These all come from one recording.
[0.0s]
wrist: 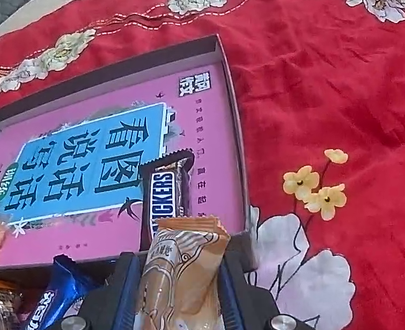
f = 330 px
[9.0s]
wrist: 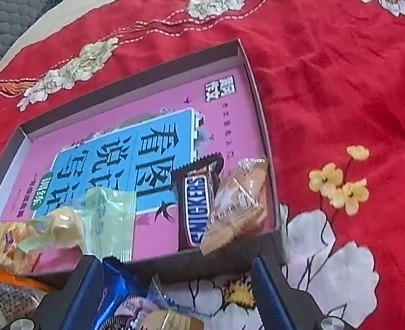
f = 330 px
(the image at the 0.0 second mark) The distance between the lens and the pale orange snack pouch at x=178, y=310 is 9.8 centimetres.
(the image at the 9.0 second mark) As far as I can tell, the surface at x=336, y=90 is 25.6 centimetres from the camera.
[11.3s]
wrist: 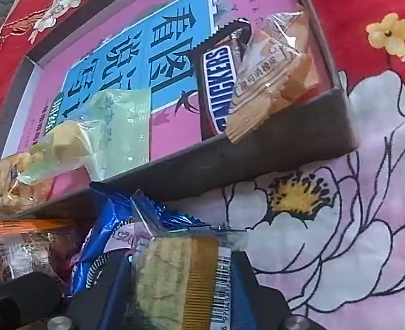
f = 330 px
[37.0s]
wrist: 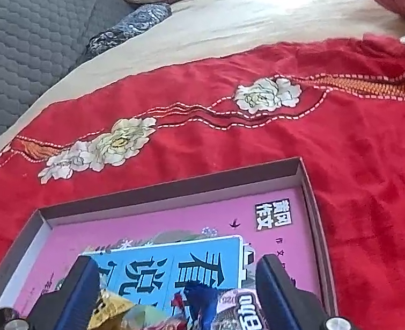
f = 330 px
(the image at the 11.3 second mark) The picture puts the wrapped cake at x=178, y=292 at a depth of 10.4 centimetres.
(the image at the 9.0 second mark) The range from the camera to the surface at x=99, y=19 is 61.8 centimetres.
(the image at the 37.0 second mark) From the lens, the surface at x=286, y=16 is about 80.0 centimetres away.
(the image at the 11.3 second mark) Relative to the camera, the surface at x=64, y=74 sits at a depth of 31.3 centimetres.
